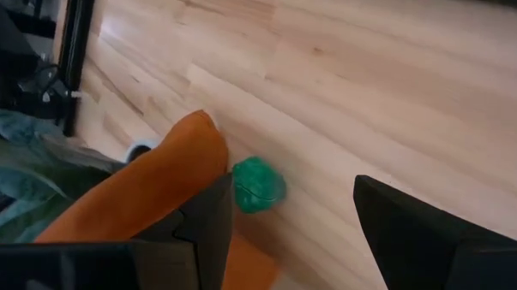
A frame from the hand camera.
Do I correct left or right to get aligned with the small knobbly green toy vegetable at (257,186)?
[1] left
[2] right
1
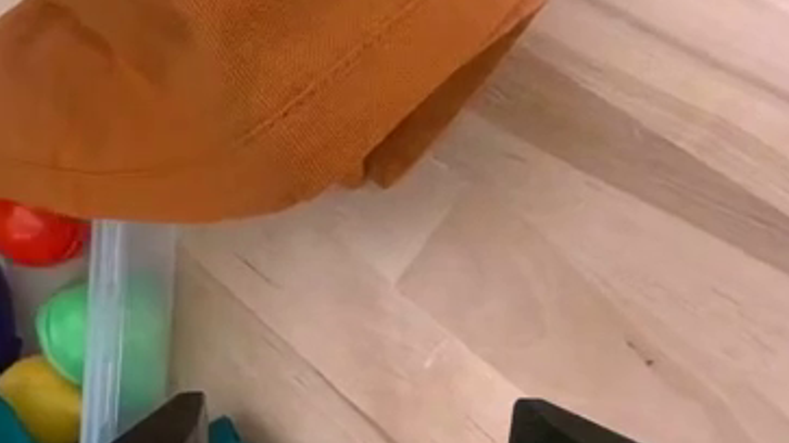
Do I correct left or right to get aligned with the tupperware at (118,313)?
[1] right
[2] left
2
